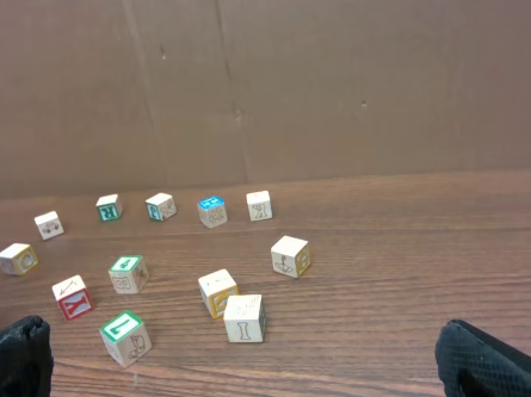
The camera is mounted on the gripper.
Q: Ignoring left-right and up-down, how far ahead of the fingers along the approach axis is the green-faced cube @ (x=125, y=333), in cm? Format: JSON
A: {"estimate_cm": 18}
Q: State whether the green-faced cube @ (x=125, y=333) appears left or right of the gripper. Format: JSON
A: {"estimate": "left"}
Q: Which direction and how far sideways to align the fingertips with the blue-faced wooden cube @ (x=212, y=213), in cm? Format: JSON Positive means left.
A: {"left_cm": 6}
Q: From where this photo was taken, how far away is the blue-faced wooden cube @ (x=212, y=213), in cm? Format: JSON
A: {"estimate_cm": 53}
